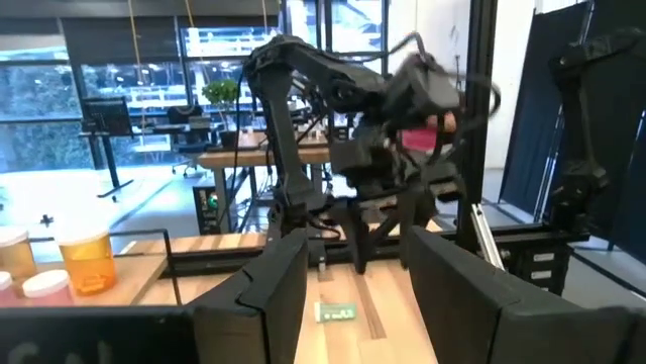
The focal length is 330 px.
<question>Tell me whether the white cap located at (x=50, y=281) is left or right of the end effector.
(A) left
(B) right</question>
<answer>A</answer>
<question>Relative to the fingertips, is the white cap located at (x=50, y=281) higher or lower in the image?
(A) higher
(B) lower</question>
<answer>B</answer>
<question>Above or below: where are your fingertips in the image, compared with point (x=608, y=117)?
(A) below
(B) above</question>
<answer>A</answer>
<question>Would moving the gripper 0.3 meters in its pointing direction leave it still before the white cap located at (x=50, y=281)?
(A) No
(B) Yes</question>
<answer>A</answer>
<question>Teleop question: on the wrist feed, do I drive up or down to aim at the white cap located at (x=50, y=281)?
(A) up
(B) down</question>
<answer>B</answer>
